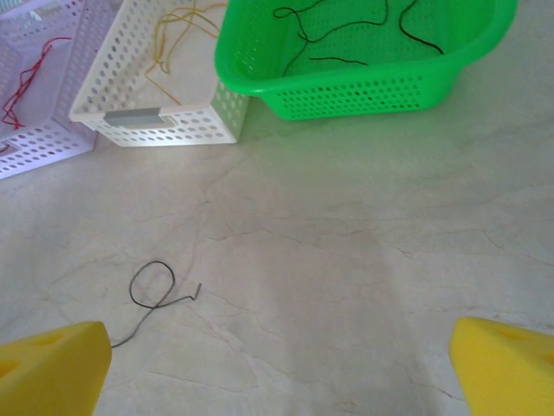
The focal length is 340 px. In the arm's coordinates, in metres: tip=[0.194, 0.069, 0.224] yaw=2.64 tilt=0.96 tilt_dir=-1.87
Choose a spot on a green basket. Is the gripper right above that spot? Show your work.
Green basket: at (395, 73)
Where the gripper would land: (353, 365)
Error right in the image ≈ 0.066 m
Error up in the image ≈ 0.208 m
Image right, in the arm's axes = (cos(yaw), sin(yaw)) = (cos(2.64), sin(2.64)) = (-0.877, 0.481)
Image up, in the arm's axes = (-sin(yaw), cos(yaw)) = (-0.481, -0.877)
Move = error right × image right + error up × image up = 0.066 × (-0.877, 0.481) + 0.208 × (-0.481, -0.877) = (-0.158, -0.151) m
Target = tip + move = (0.194, 0.069) + (-0.158, -0.151) = (0.036, -0.082) m
Distance to move = √((-0.158)² + (-0.151)²) = 0.219 m
Lined up (within 0.02 m)? 0.219 ≥ 0.02, so no
